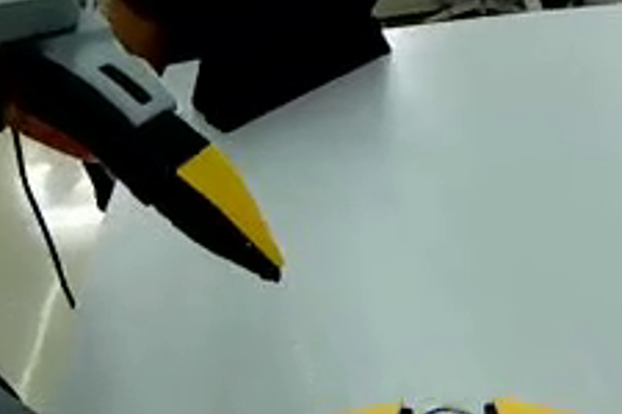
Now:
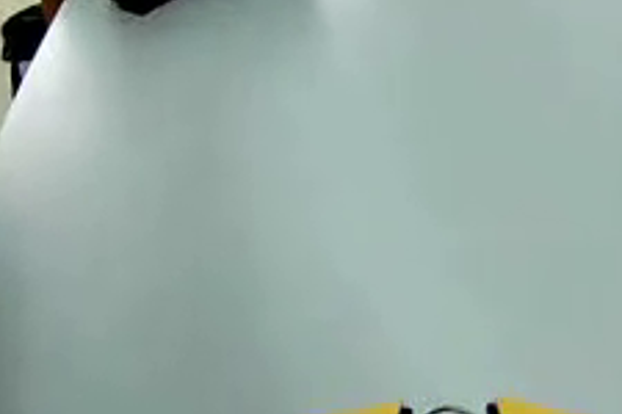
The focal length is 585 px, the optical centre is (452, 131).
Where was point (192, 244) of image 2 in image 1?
[280, 359]
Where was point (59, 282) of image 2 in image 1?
[163, 378]
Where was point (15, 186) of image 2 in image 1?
[115, 283]
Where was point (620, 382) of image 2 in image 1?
out of view
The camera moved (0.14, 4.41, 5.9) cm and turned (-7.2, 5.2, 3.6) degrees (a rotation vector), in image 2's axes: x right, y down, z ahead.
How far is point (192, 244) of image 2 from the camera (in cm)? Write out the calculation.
In image 1: (280, 359)
Lens distortion: too large to triangulate
Estimated depth ≈ 23.7 cm
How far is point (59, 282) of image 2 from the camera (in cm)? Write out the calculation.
In image 1: (163, 378)
Lens distortion: too large to triangulate
Estimated depth ≈ 21.5 cm
